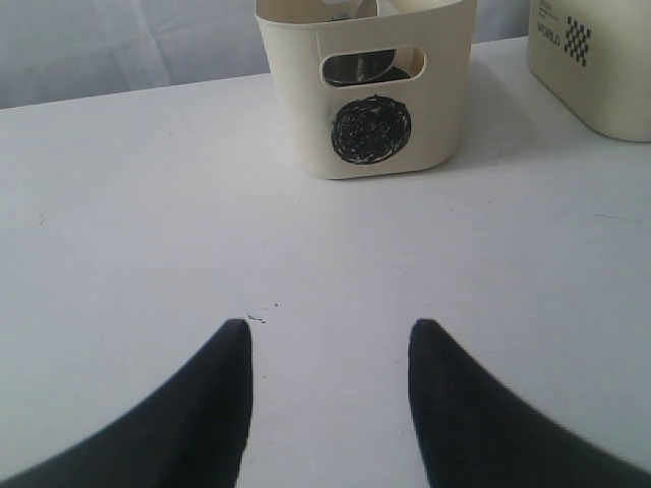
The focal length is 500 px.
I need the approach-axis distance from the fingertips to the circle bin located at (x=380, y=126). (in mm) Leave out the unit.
286
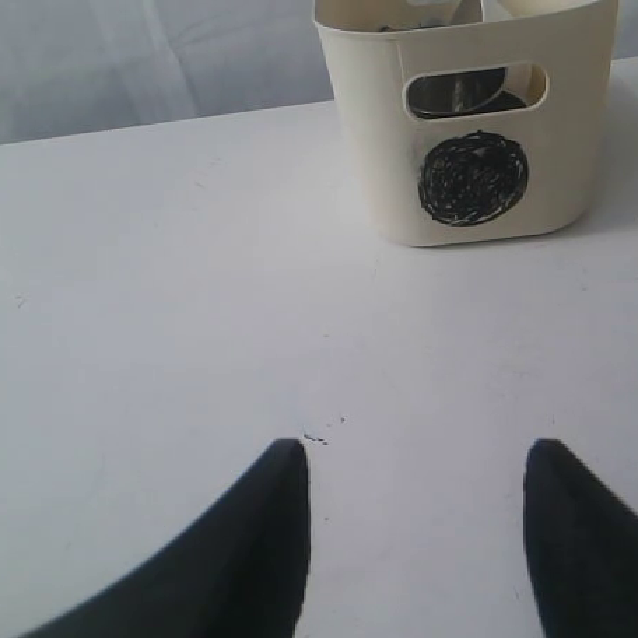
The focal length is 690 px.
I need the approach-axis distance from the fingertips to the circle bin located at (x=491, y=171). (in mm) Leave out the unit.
308
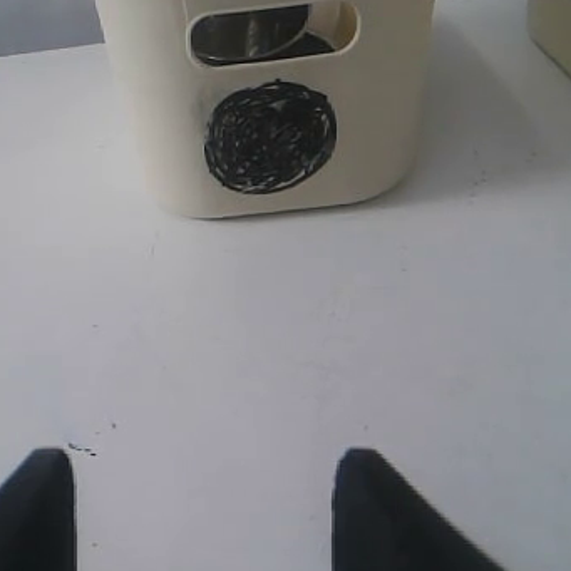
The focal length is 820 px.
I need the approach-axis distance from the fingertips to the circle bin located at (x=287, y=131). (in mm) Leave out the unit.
286
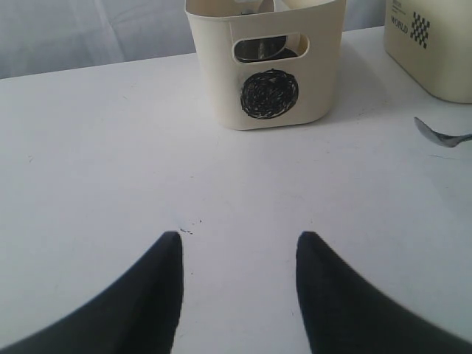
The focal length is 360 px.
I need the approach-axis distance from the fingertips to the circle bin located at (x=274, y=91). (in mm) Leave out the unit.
308
